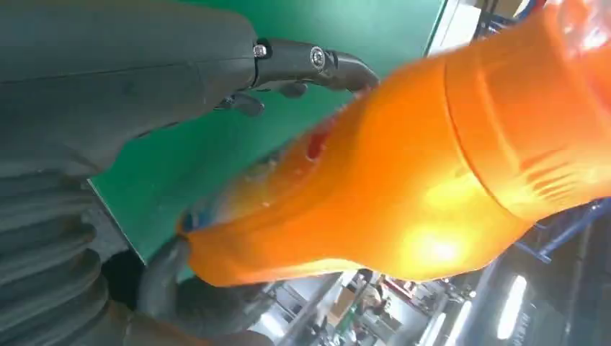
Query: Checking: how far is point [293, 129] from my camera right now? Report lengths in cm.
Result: 44.7
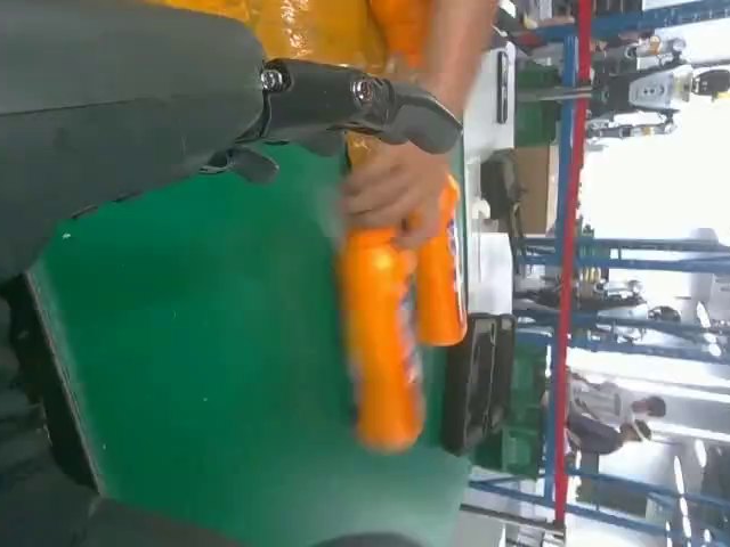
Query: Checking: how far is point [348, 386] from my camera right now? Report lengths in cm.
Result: 54.3
